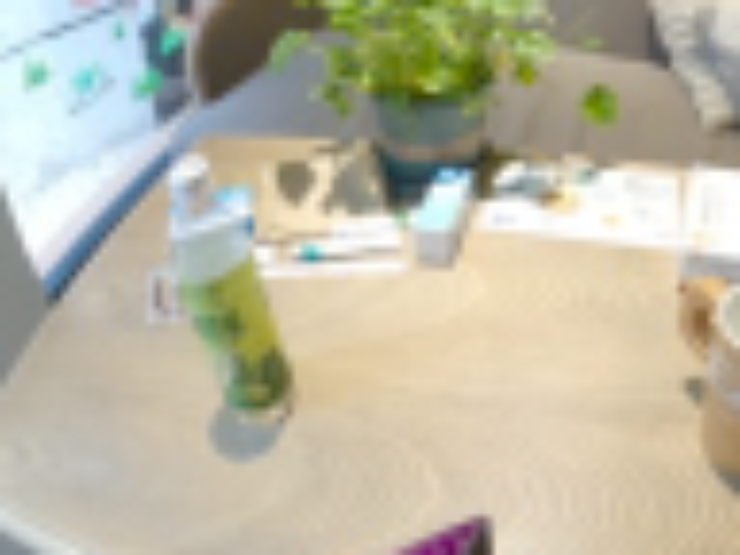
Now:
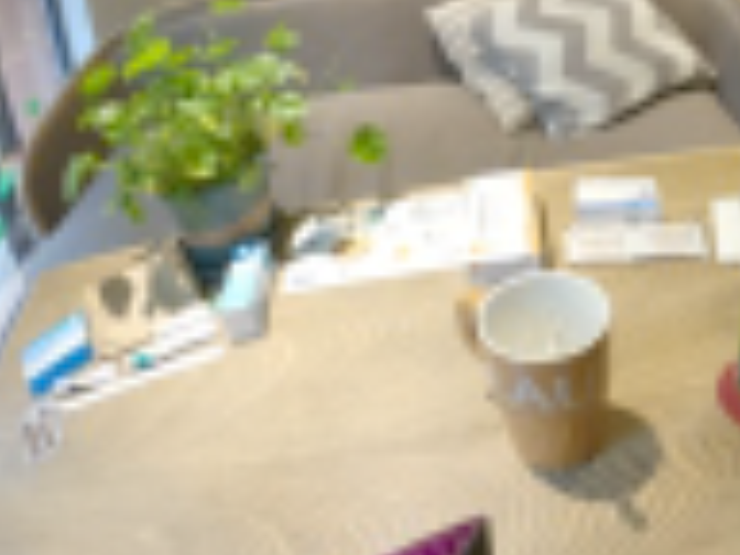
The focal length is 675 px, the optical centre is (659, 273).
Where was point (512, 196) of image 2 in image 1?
[737, 196]
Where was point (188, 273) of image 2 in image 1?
[380, 180]
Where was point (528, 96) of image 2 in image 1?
[734, 99]
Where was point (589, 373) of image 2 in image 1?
out of view
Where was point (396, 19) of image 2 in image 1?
out of view
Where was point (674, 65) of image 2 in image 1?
out of view
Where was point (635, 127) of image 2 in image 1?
out of view
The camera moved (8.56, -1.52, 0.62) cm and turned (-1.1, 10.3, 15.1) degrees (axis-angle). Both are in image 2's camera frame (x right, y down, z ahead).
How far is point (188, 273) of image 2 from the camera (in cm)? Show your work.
In image 1: (380, 180)
Lens distortion: too large to triangulate
Depth ≈ 62.3 cm
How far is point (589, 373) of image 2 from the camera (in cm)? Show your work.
In image 1: out of view, so can't triangulate
Depth ≈ 43.8 cm
